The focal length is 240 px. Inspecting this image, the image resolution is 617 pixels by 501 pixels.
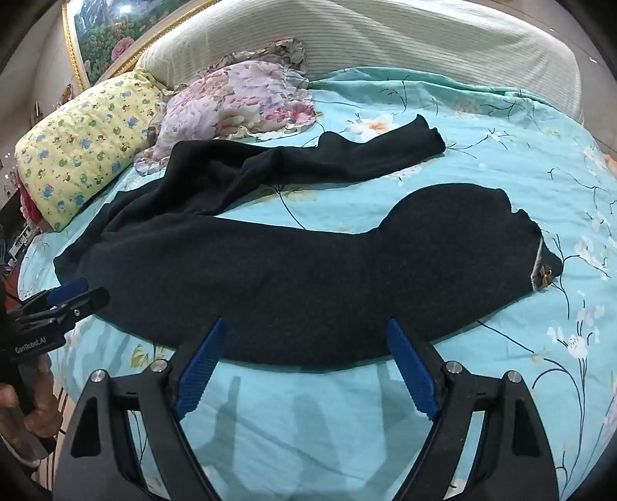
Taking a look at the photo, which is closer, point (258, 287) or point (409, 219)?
point (409, 219)

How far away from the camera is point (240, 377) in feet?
0.474

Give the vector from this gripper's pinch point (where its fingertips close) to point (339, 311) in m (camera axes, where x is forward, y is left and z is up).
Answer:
(0.027, -0.022, -0.002)

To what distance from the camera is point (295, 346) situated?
148 mm

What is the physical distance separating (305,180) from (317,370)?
0.699ft

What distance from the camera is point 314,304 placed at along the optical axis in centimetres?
16.5

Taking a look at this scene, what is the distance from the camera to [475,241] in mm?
133

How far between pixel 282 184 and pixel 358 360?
22.5 centimetres

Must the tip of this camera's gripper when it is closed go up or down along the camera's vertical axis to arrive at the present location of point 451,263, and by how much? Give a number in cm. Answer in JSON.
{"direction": "up", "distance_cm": 3.1}

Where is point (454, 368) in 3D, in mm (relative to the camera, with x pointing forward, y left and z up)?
(67, -54, -42)

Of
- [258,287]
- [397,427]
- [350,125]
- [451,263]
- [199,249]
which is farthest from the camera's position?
[350,125]

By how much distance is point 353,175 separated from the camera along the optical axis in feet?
0.855

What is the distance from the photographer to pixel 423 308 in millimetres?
130

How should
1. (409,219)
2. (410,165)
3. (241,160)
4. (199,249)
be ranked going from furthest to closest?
(241,160)
(410,165)
(199,249)
(409,219)

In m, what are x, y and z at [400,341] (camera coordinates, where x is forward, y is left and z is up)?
(0.095, -0.042, -0.039)

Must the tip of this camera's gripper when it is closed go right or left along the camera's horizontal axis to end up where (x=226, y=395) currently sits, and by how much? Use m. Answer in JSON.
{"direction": "left", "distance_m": 0.056}

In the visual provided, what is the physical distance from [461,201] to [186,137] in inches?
21.83

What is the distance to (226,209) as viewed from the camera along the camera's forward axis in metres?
0.284

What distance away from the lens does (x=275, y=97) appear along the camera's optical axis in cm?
40.8

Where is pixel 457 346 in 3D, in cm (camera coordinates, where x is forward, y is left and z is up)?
(11.2, -8.9, -5.4)

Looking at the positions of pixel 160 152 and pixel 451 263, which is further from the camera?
pixel 160 152

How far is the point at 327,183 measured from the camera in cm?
26.9

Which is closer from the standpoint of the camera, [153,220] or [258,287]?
[258,287]

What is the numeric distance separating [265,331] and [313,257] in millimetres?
72

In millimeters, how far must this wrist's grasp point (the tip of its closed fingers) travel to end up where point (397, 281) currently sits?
66

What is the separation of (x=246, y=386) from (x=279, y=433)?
0.041m

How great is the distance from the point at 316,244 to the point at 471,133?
31.8 centimetres
